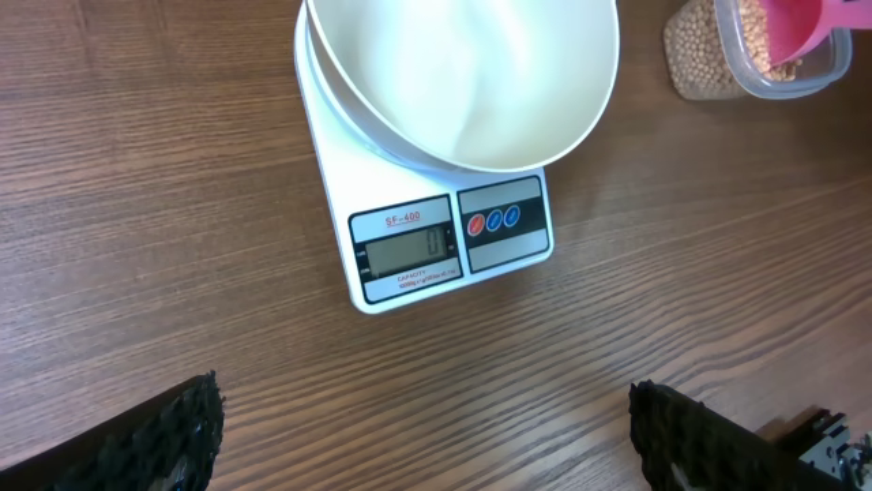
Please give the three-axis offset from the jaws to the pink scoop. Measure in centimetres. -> Right 27.9 cm, up 8.0 cm and forward 30.5 cm
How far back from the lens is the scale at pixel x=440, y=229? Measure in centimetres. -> About 27.8 cm
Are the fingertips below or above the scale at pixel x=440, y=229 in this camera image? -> Below
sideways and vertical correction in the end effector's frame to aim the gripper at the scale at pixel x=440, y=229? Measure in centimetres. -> Right 0.2 cm and down 4.1 cm
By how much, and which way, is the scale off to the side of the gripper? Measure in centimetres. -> Right 0.2 cm
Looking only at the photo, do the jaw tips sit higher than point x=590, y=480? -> Yes
